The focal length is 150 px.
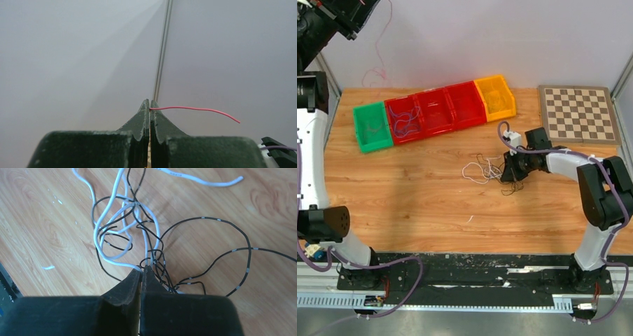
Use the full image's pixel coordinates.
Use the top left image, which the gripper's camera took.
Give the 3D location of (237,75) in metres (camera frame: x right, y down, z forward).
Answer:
(0.463, -0.054, 0.807)

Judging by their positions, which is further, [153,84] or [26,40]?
[153,84]

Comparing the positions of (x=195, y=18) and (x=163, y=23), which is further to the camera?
(x=163, y=23)

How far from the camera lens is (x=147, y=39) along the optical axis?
2.747 ft

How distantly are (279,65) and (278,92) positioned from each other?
13.4 centimetres

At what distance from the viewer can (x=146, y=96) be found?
39.66 inches

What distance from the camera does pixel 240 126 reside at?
85.9 centimetres

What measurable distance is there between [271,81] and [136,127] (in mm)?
889

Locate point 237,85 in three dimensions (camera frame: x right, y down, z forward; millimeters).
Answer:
(469, 1, 819)

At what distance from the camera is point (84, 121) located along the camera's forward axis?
620mm

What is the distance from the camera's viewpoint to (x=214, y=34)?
2.682 feet

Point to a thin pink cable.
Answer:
(196, 108)

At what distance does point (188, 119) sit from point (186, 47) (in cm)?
47.3

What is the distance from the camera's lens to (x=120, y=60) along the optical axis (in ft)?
2.327

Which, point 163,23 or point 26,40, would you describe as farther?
point 163,23

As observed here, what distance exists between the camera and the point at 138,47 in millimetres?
791

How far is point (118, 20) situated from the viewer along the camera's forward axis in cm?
62.7

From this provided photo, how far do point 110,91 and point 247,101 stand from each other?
28.42 inches
